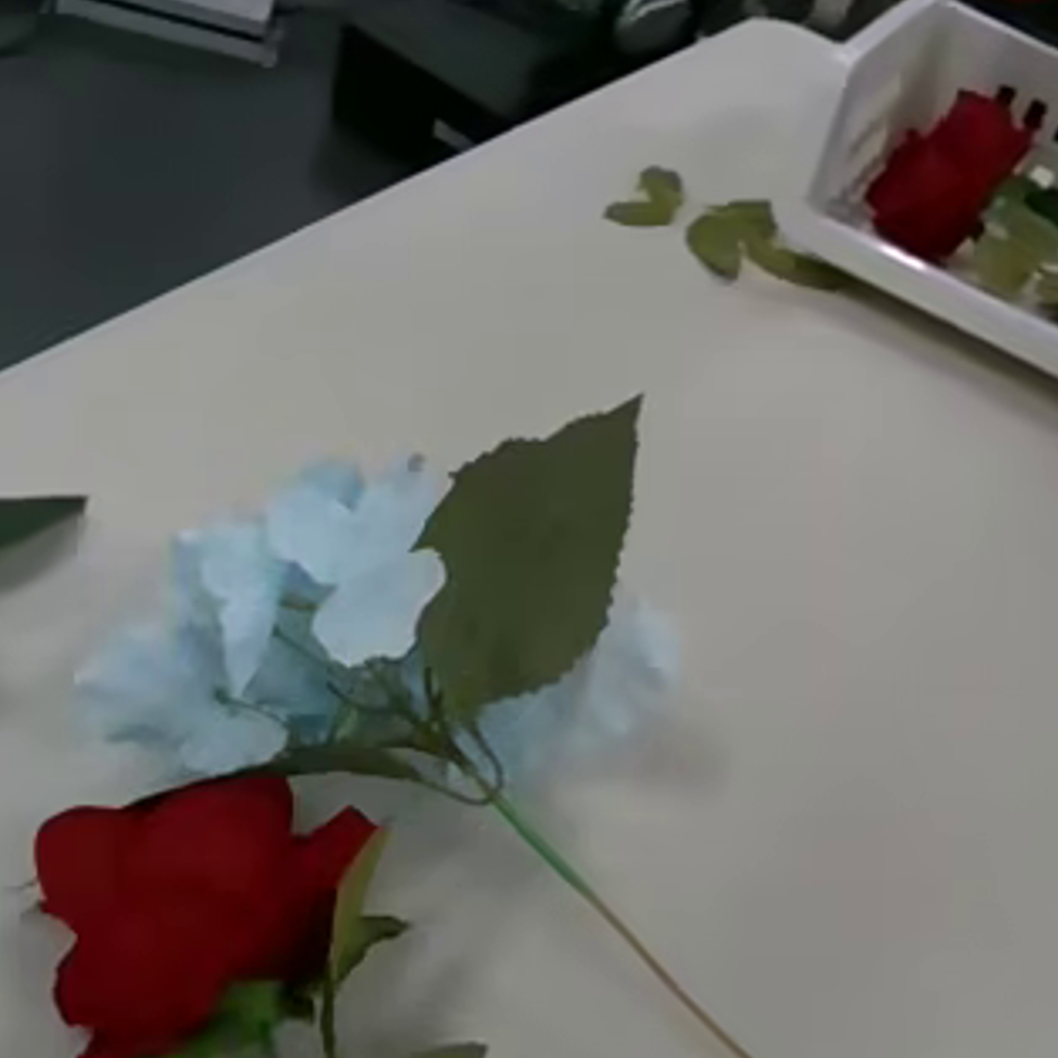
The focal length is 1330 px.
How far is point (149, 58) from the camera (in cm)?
229.7
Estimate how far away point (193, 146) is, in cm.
215.1
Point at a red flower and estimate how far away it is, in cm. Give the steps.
Location: (928, 197)
Edges: (901, 143), (988, 201)
Apparent size = sqrt((988 - 901)^2 + (201 - 143)^2) = 105 px
Actual size: about 6.6 cm
Distance from the camera = focal length * actual size / apparent size = 1330 * 6.6 / 105 = 83.6 cm
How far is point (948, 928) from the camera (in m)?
0.473
